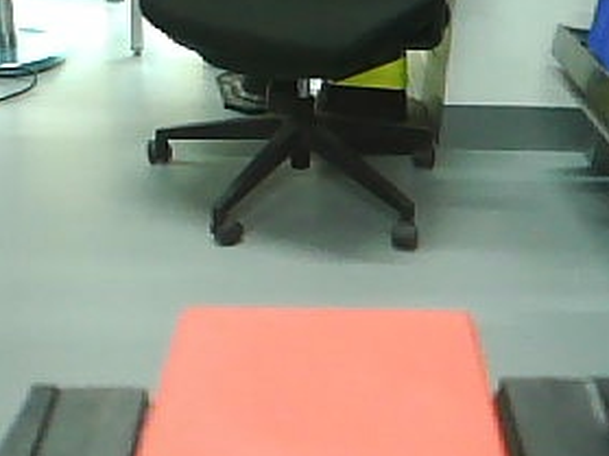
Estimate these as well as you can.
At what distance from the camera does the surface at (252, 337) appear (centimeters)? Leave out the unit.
10.8

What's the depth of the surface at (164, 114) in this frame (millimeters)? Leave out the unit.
2679

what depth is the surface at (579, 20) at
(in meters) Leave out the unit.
2.388

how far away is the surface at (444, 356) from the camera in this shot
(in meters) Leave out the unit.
0.107

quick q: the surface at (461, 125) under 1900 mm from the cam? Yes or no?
No

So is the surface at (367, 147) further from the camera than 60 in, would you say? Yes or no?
Yes

